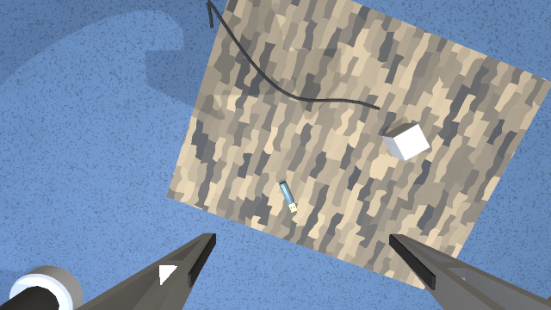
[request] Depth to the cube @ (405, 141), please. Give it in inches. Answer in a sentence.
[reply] From the viewpoint of this photo, the cube @ (405, 141) is 10.4 in away.
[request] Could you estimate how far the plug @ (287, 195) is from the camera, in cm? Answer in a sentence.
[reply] The distance from the camera to the plug @ (287, 195) is 29.8 cm.
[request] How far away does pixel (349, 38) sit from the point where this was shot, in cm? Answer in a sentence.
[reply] The camera sees pixel (349, 38) at a depth of 27.8 cm.
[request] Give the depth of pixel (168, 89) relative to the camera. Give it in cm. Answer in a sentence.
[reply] Pixel (168, 89) lies at roughly 29.3 cm from the camera.
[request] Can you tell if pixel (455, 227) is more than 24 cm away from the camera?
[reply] Yes
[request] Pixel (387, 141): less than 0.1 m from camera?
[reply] No
